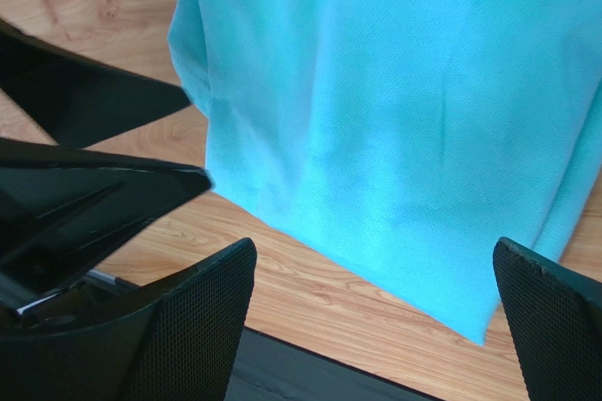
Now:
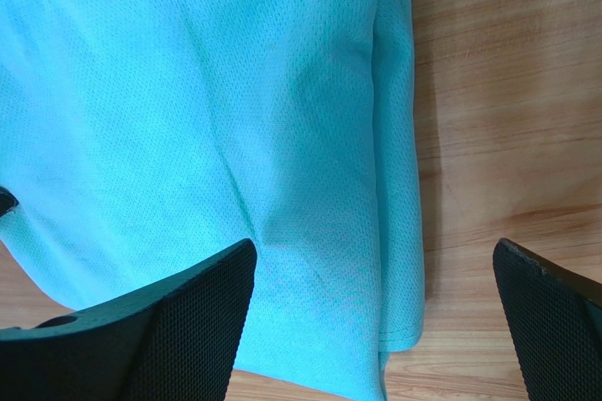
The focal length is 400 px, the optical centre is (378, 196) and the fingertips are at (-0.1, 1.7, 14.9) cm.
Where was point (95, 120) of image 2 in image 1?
[348, 31]
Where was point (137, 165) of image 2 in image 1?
[364, 76]
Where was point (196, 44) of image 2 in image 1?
out of view
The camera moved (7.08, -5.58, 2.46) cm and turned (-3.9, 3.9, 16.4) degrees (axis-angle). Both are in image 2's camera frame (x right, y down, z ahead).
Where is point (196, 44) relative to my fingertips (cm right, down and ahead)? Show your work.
Match in image 1: out of view, so can't triangulate
Depth by eye ≈ 13.4 cm
Right of the camera = (x - centre x) * depth / focal length = (196 - 378) * 13.4 / 400 = -6.1 cm
Down from the camera = (y - centre y) * depth / focal length = (44 - 196) * 13.4 / 400 = -5.1 cm
From the fingertips = (right, down, depth) - fingertips = (-6.1, -5.1, 13.4) - (-0.1, 1.7, 14.9) = (-6.0, -6.8, -1.5) cm
Would the fingertips close on that exact spot? no
